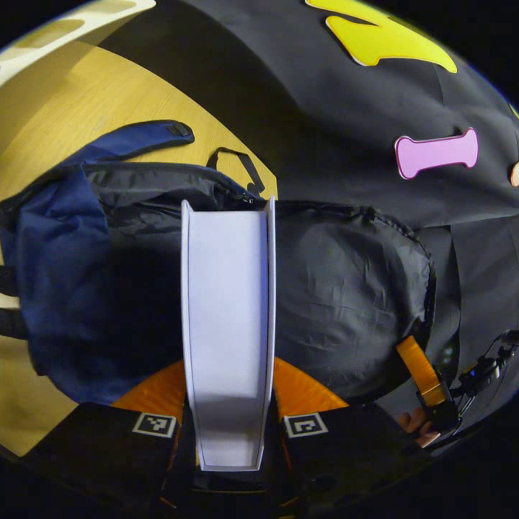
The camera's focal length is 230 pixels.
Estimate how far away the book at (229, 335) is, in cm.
10.0
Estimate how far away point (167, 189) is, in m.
0.21
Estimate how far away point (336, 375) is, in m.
0.17
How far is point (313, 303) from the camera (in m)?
0.17
